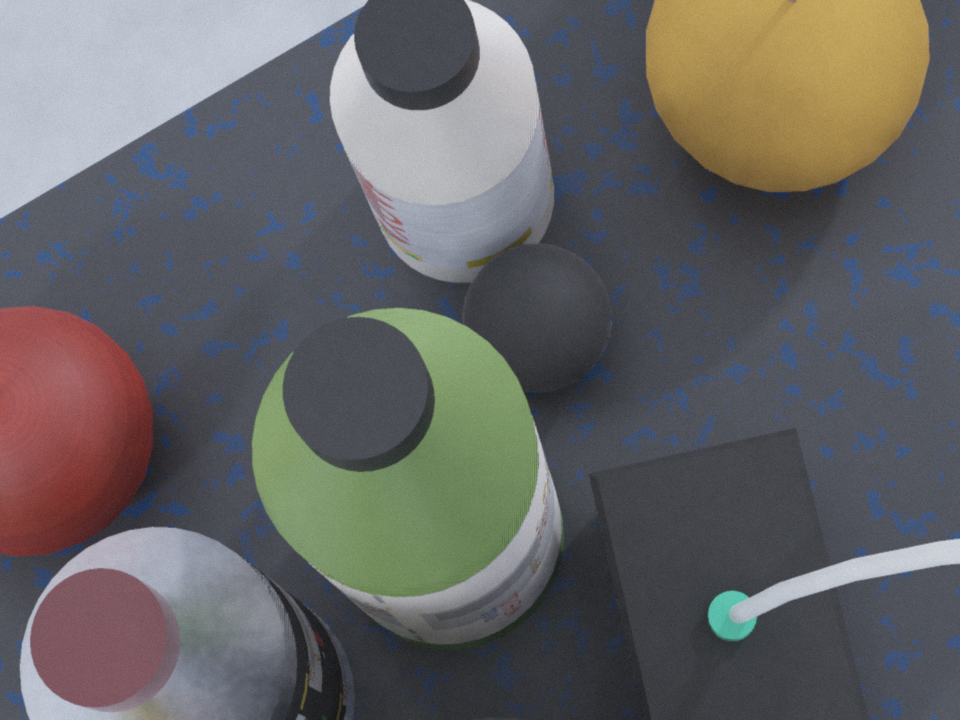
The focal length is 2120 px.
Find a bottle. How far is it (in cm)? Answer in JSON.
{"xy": [444, 133], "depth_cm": 53.6}
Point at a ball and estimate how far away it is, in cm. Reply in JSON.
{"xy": [541, 314], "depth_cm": 58.6}
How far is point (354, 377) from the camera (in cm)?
43.3
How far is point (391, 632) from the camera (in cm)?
60.6
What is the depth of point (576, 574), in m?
0.610
